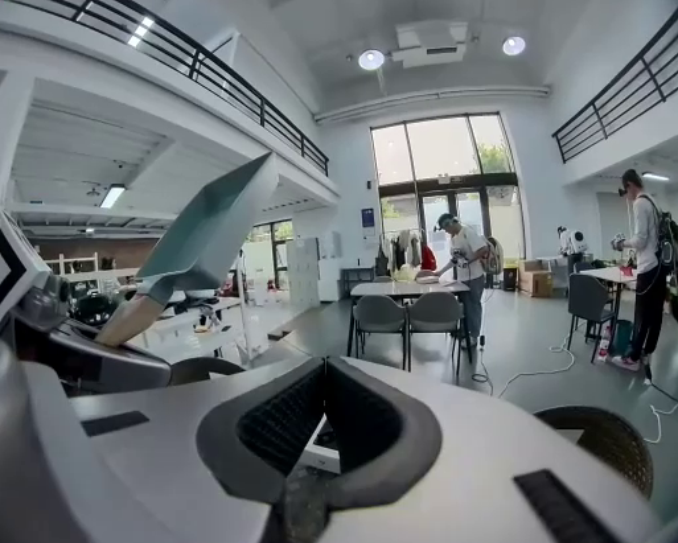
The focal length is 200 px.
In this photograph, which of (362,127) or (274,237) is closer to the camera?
(362,127)

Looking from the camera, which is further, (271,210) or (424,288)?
(271,210)

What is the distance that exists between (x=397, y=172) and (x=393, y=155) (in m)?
0.490

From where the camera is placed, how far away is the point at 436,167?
167.11 inches

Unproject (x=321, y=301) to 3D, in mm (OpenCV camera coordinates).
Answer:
(-419, 751, 4877)

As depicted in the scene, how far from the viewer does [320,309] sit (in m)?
4.243

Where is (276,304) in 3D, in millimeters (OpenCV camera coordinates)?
(-1693, 918, 5284)

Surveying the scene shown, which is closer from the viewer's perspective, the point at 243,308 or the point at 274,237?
the point at 243,308

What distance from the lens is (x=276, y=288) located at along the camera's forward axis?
18.783 feet

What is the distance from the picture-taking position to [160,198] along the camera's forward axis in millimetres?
3116

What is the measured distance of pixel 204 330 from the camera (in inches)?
77.76

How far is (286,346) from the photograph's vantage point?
2478mm

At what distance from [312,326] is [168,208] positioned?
14.540 feet

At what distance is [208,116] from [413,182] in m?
4.374

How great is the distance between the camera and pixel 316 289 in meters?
4.850

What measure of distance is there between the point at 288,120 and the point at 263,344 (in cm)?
394.4

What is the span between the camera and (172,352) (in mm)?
1454

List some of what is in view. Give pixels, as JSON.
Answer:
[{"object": "pan", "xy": [213, 226]}]
